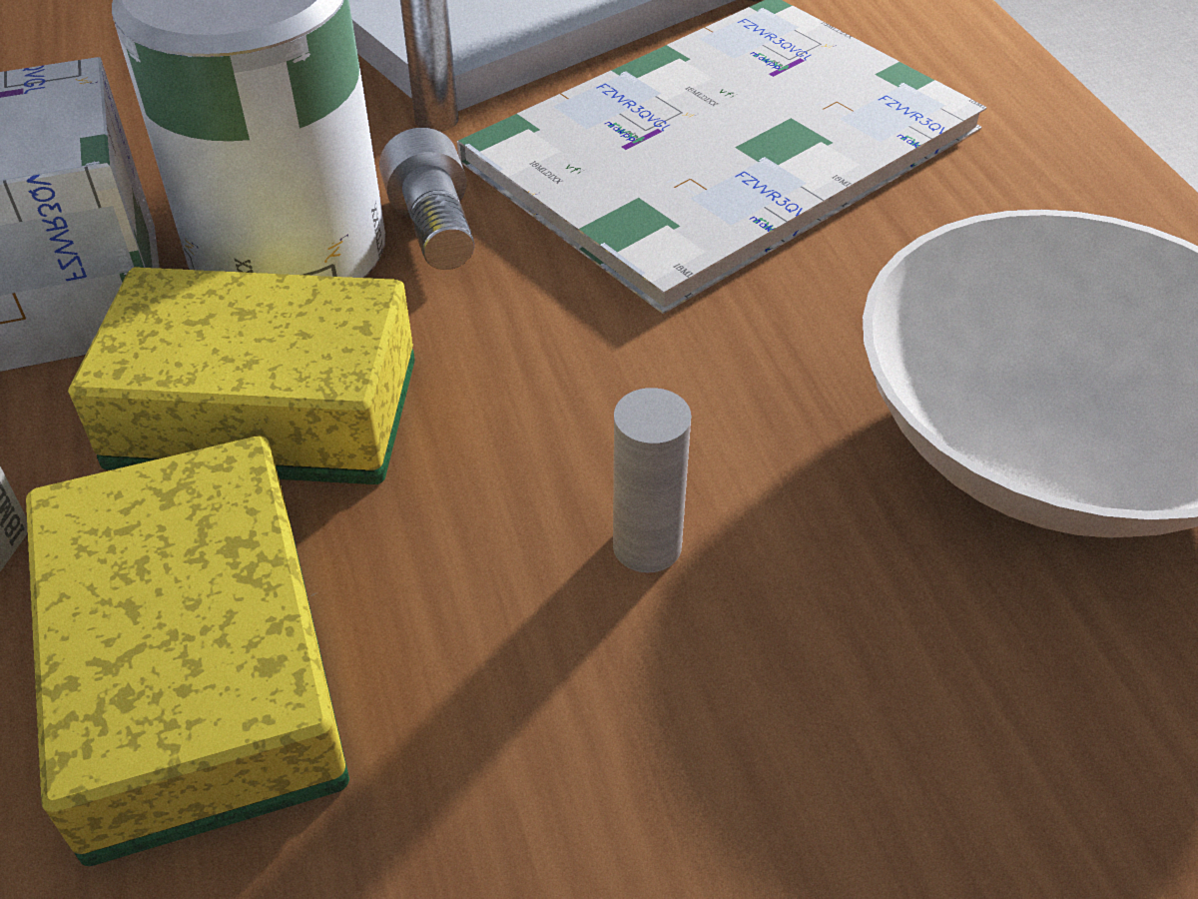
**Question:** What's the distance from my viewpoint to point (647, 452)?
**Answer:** 347 mm.

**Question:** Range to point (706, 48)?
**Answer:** 571 mm.

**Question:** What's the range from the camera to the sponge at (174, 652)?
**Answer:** 329 mm.

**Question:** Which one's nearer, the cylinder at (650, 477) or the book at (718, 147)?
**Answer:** The cylinder.

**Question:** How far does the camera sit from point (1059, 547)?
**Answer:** 392 mm.

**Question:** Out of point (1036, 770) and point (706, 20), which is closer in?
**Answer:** Point (1036, 770).

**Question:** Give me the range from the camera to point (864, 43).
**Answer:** 574 mm.

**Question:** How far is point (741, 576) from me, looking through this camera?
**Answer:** 385 mm.

